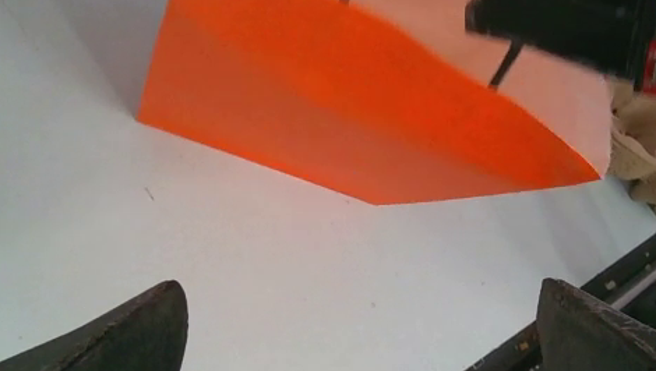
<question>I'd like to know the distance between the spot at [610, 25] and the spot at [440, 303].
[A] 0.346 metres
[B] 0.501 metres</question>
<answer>A</answer>
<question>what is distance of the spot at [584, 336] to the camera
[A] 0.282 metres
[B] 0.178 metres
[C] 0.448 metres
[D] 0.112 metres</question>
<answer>D</answer>
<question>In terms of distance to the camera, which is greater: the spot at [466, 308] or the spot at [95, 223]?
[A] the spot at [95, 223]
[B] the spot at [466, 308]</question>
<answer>B</answer>
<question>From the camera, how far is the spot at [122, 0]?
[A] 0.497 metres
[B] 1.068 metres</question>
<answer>A</answer>
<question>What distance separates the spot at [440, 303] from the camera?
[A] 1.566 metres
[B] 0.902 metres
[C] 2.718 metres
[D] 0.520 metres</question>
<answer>D</answer>
